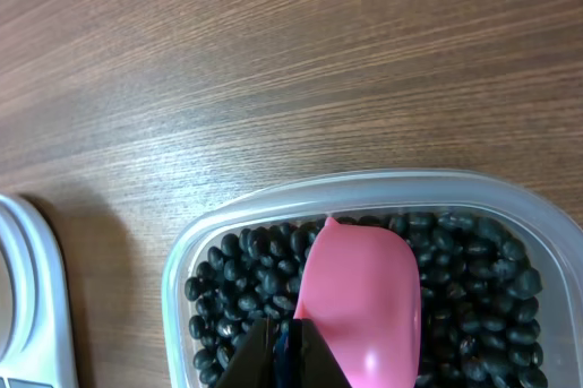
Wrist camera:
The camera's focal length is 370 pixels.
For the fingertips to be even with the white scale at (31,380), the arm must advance 14 centimeters.
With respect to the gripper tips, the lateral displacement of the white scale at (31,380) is 21 centimeters left.
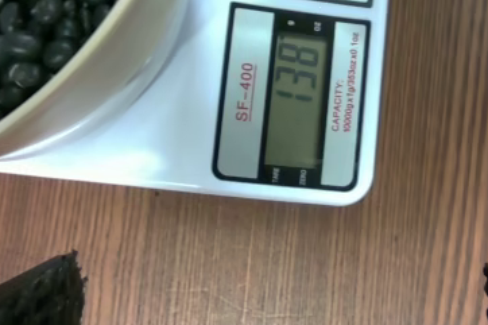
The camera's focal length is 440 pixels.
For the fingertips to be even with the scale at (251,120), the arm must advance 8 centimeters.
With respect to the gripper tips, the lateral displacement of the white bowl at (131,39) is 4 centimeters left.
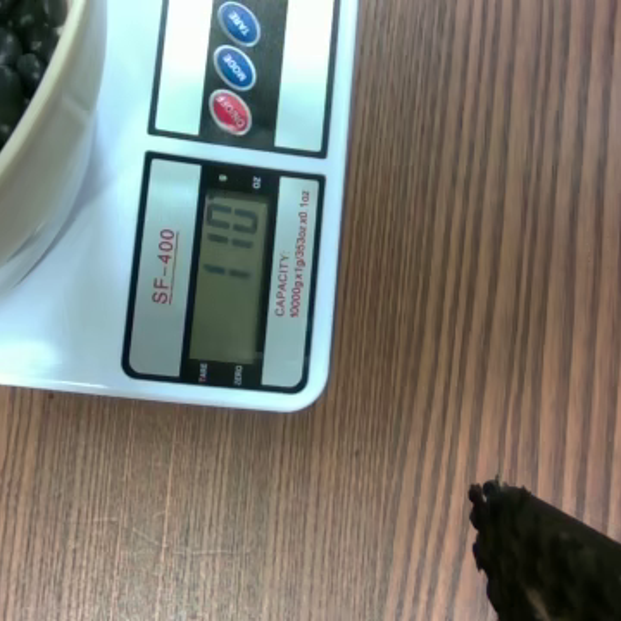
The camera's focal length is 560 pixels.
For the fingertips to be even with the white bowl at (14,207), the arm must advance 3 centimeters.
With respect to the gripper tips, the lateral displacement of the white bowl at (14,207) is 4 centimeters left.
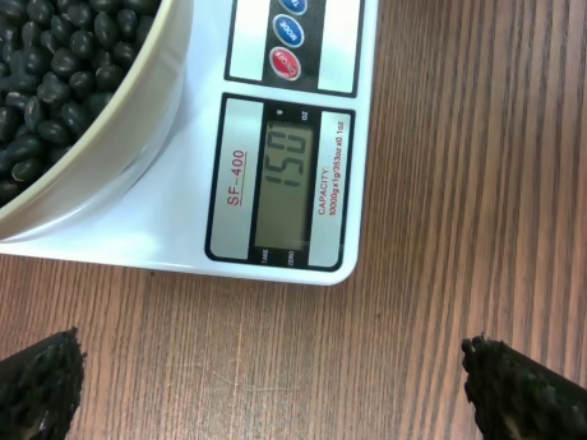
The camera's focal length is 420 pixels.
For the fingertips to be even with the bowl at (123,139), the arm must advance 3 centimeters.
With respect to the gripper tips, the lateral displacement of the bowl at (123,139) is 4 centimeters left.
